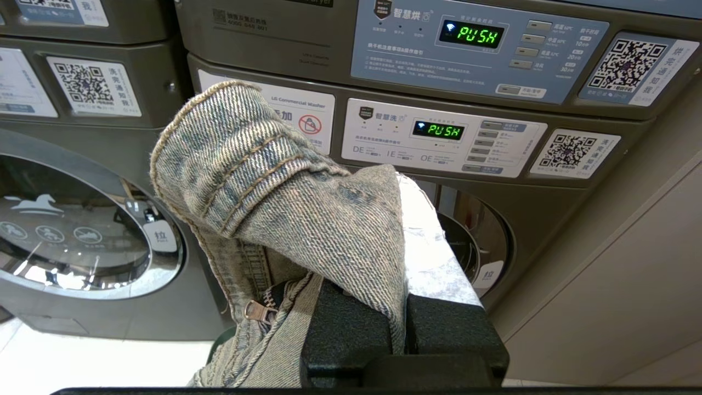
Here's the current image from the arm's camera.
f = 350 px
Q1. Compare the depth of the washer control panel at 439,136 and the surface at 387,65. Which is farther?
A1. My answer is the washer control panel at 439,136.

Q2. Is the surface at 577,219 further back in the scene than the surface at 604,82?
A2. Yep

Q3. For this image, determine the depth of the surface at 397,39. Use cm.
A3. I'd estimate 41.9 cm.

Q4. how far away is the surface at 517,249 from the camera in this shot
Use cm.
A4. Approximately 73.4 cm.

Q5. How much more depth does the surface at 596,170 have than the surface at 389,28 (cm)?
A5. The surface at 596,170 sits 16.7 cm further back.

